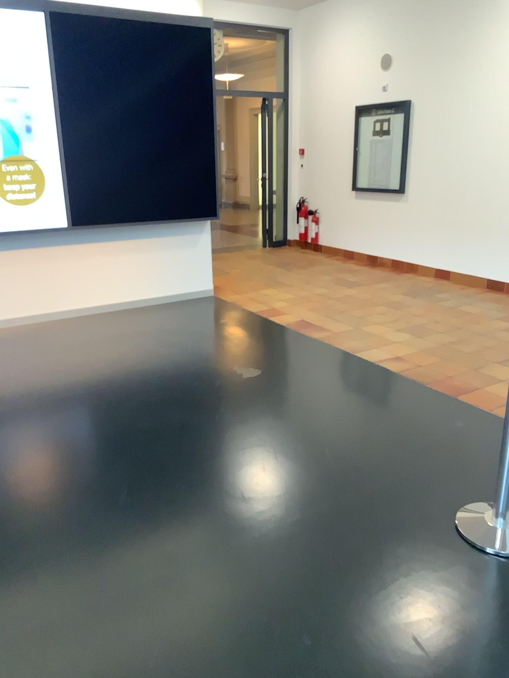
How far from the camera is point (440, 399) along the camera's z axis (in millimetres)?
3625

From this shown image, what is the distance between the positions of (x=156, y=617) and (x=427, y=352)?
313 centimetres

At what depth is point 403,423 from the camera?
10.8 ft

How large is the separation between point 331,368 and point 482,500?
66.6 inches

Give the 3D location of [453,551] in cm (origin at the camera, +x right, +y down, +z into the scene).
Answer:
(79, 87, 225)

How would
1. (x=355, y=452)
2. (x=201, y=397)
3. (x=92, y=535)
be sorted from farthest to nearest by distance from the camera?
(x=201, y=397), (x=355, y=452), (x=92, y=535)

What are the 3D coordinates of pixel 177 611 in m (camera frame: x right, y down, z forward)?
(-0.26, 0.97, 1.97)

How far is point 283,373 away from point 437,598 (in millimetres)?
2183

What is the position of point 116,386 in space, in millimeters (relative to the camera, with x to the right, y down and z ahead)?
(-926, 374, 3848)

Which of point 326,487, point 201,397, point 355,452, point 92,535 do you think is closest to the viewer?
point 92,535

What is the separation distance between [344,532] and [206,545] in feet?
1.88

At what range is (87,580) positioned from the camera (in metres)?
2.12

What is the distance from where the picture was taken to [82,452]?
3.01 metres

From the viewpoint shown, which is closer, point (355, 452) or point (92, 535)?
point (92, 535)

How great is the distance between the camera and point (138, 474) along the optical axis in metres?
2.81

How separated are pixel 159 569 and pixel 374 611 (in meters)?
0.80

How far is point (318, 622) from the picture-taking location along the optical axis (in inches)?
75.5

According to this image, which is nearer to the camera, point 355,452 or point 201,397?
point 355,452

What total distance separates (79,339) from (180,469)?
2288 mm

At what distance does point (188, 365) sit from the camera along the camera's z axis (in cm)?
419

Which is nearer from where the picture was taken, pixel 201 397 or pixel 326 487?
pixel 326 487

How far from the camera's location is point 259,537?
2.34 meters

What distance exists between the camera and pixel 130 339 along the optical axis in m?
4.75
